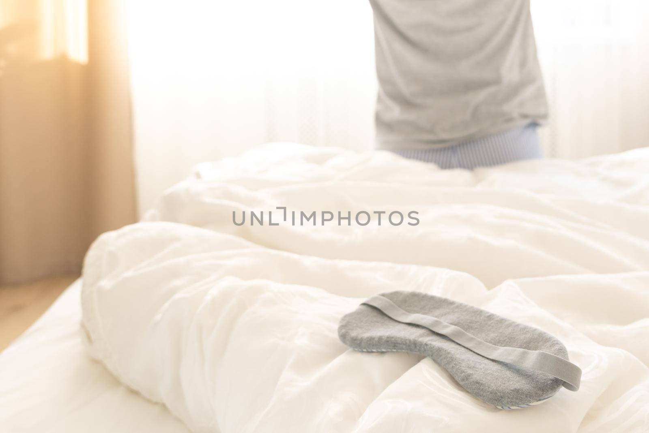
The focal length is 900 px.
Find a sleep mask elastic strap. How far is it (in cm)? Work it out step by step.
Location: (485, 347)
Endpoints: (365, 300), (581, 378)
Size in the image = √((581 − 365)² + (378 − 300)²) = 230 px
Real size ≈ 18.5 cm
Distance = focal length × real size ÷ size in the image = 900 × 18.5 ÷ 230 = 72.4 cm
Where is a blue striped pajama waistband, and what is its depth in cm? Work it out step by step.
Location: (483, 150)
Endpoints: (392, 150), (540, 143)
Size in the image = √((540 − 392)² + (150 − 143)²) = 148 px
Real size ≈ 29.3 cm
Distance = focal length × real size ÷ size in the image = 900 × 29.3 ÷ 148 = 178.2 cm
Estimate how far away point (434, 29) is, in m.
1.777
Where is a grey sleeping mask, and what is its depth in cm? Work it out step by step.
Location: (465, 346)
Endpoints: (346, 315), (577, 381)
Size in the image = √((577 − 346)² + (381 − 315)²) = 240 px
Real size ≈ 20.2 cm
Distance = focal length × real size ÷ size in the image = 900 × 20.2 ÷ 240 = 75.8 cm
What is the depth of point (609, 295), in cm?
90.6
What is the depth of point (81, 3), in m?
2.476
